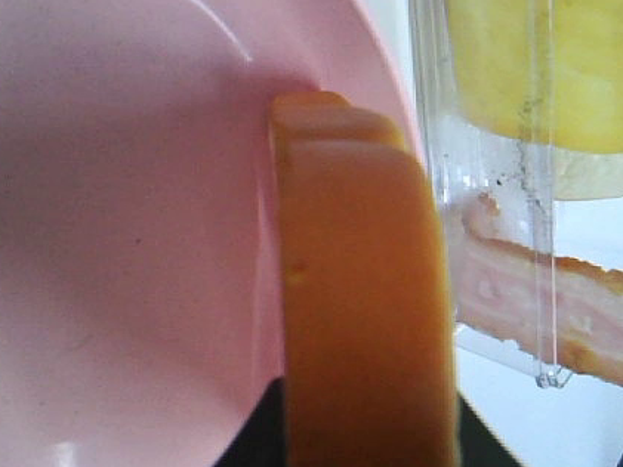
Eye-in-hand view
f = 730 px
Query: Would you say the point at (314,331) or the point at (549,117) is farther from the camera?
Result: the point at (549,117)
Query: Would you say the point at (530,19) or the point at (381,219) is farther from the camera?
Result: the point at (530,19)
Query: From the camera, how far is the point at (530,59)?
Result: 228 mm
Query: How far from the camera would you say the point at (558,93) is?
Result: 226 mm
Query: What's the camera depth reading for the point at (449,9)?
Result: 250 mm
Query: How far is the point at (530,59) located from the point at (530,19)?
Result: 12 mm
